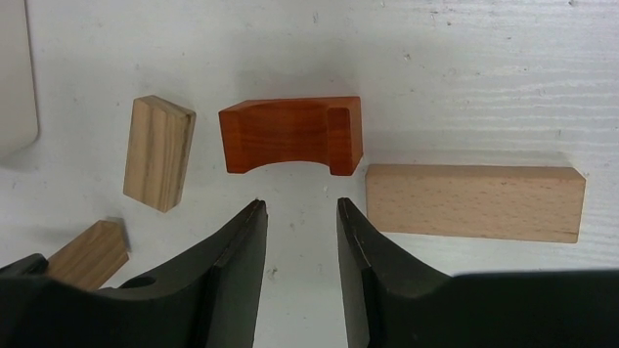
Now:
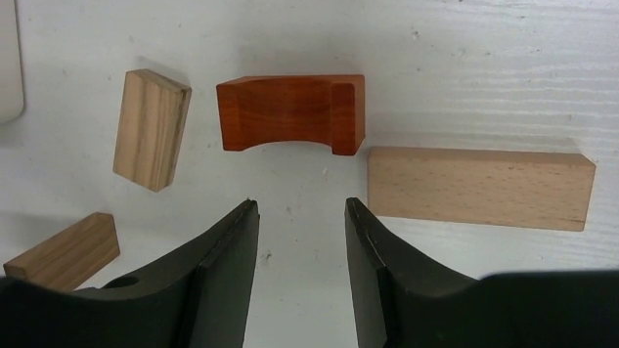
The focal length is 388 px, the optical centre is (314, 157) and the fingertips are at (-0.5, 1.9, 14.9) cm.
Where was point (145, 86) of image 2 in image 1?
[151, 112]
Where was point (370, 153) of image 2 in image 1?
[368, 172]
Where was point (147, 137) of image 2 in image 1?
[154, 160]
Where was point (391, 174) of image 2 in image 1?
[389, 191]
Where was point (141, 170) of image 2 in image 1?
[150, 192]
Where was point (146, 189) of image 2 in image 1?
[154, 209]
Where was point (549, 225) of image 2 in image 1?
[543, 237]
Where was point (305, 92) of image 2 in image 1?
[303, 115]
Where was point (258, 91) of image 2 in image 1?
[258, 115]
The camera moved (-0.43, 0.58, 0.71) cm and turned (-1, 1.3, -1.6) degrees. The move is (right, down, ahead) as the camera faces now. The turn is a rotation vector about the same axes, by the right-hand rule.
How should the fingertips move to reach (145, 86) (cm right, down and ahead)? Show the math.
In image 1: (151, 112)
Lens distortion: small
Without the rotation = (151, 112) rotated by (1, -1.3, 1.6) degrees = (142, 100)
Disparity in y = 100 - 86 = 14 px
Pixels from centre = 100 - 157 = -57 px
Depth = (focal length × move down - pixels from centre × move ahead) / disparity = (388 × 0.58 - (-57) × 0.71) / 14 = (225.04 - (-40.47)) / 14 = 265.51 / 14 = 19.0 cm
Right of the camera = (x - centre x) × depth / focal length = (145 - 314) × 19.0 / 388 = -8.3 cm
Down from the camera = (y - centre y) × depth / focal length = (86 - 157) × 19.0 / 388 = -3.5 cm
Offset = (right, down, depth) - fingertips = (-8.3, -3.5, 19.0) - (-0.5, 1.9, 14.9) = (-7.8, -5.4, 4.1) cm
Between the fingers? no
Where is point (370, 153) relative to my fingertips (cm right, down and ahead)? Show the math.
In image 1: (368, 172)
Lens distortion: small, but the shift is too small to rely on once the turn is undone
Depth ≈ 17.4 cm
Right of the camera = (x - centre x) × depth / focal length = (370 - 314) × 17.4 / 388 = 2.5 cm
Down from the camera = (y - centre y) × depth / focal length = (153 - 157) × 17.4 / 388 = -0.2 cm
Offset = (right, down, depth) - fingertips = (2.5, -0.2, 17.4) - (-0.5, 1.9, 14.9) = (3.0, -2.1, 2.5) cm
Between the fingers? no
